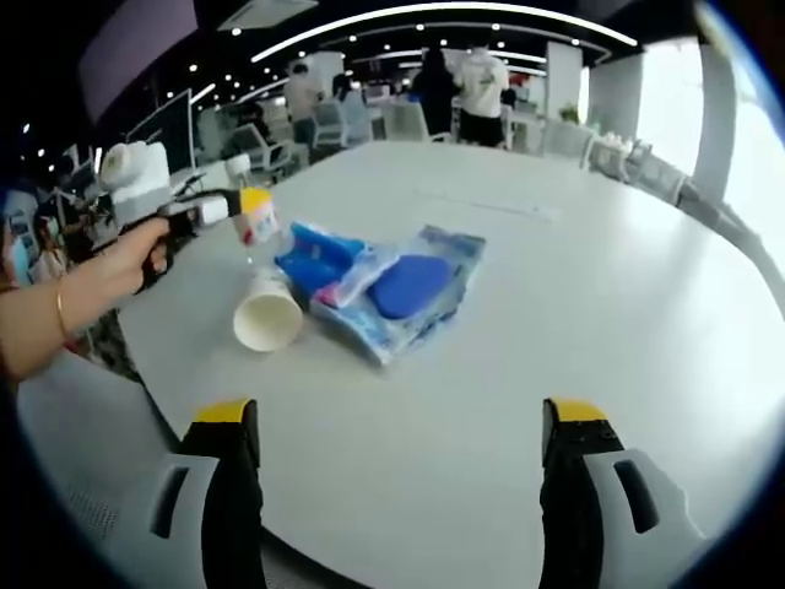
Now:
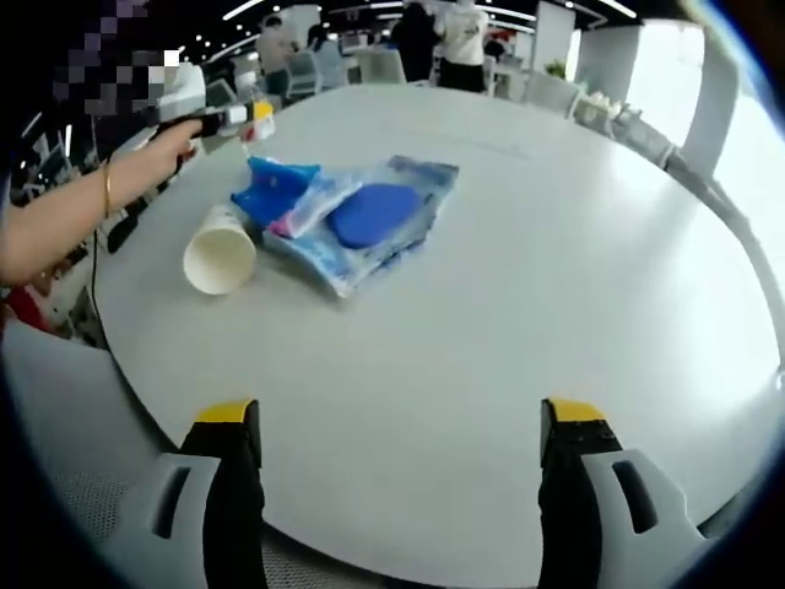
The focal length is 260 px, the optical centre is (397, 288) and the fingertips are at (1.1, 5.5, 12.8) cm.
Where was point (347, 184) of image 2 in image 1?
[386, 258]
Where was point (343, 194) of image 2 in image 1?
[382, 267]
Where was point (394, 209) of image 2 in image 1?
[428, 281]
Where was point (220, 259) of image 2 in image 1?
[268, 321]
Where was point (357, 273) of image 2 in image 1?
[397, 342]
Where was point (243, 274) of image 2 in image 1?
[289, 335]
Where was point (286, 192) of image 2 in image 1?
[329, 261]
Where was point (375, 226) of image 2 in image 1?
[412, 298]
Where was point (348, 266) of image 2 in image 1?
[389, 336]
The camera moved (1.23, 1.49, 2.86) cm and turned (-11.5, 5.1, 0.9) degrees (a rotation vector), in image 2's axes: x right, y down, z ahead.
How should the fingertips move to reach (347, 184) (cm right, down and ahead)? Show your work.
In image 1: (386, 258)
Lens distortion: too large to triangulate
Estimated depth ~ 23.4 cm
Right of the camera ~ -4.8 cm
Down from the camera ~ -10.1 cm
Offset = (right, down, depth) - fingertips = (-4.8, -10.1, 23.4) - (1.1, 5.5, 12.8) = (-5.9, -15.6, 10.6) cm
Would the fingertips close on that exact spot? no
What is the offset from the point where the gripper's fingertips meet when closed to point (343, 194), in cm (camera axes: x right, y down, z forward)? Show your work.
In image 1: (382, 267)
Lens distortion: too large to triangulate
Estimated depth ~ 23.1 cm
Right of the camera ~ -5.2 cm
Down from the camera ~ -8.9 cm
Offset = (right, down, depth) - fingertips = (-5.2, -8.9, 23.1) - (1.1, 5.5, 12.8) = (-6.3, -14.4, 10.3) cm
Would the fingertips close on that exact spot? no
